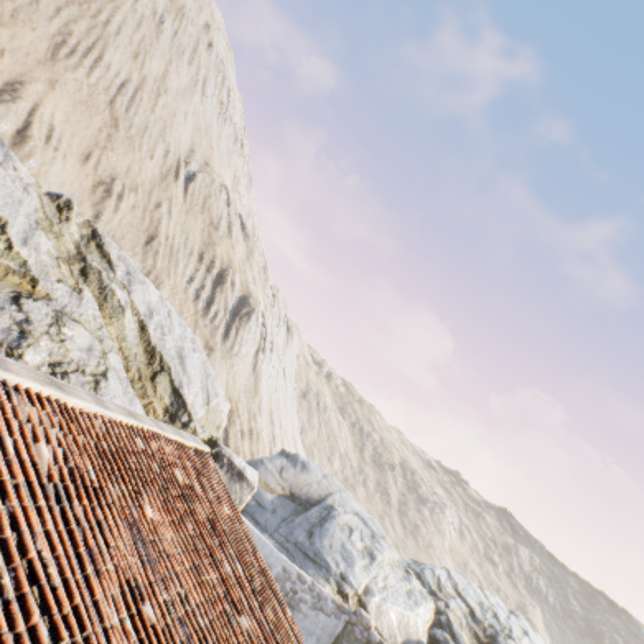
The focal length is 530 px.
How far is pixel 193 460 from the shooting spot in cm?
1014

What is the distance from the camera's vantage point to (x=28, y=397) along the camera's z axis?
527 centimetres

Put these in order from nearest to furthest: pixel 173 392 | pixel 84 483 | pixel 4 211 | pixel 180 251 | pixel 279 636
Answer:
pixel 84 483 → pixel 279 636 → pixel 4 211 → pixel 173 392 → pixel 180 251

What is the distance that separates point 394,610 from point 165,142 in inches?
1788

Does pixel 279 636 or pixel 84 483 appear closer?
pixel 84 483

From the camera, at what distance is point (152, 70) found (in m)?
52.1

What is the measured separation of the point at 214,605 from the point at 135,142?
4573 cm

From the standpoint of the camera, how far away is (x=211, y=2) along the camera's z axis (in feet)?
244

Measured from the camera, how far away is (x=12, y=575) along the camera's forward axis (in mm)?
3700

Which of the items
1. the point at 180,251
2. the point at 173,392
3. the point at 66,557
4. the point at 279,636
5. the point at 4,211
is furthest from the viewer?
the point at 180,251

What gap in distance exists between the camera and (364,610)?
18678 millimetres

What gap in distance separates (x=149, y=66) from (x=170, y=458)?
53.7 meters

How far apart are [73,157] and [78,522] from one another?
3842 centimetres

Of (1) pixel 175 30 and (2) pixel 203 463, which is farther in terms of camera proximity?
(1) pixel 175 30

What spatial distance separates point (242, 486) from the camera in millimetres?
18903

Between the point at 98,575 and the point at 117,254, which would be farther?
the point at 117,254

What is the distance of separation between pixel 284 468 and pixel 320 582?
630cm

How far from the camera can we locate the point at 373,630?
17.1 m

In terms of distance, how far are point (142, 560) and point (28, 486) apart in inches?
70.8

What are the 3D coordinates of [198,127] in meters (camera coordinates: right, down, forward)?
(-14.77, -22.95, 60.86)

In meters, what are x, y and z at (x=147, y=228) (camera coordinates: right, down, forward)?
(-14.31, -7.66, 41.93)

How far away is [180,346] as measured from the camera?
19.3 metres

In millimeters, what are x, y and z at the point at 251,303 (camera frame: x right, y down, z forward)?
(-6853, -1775, 49189)
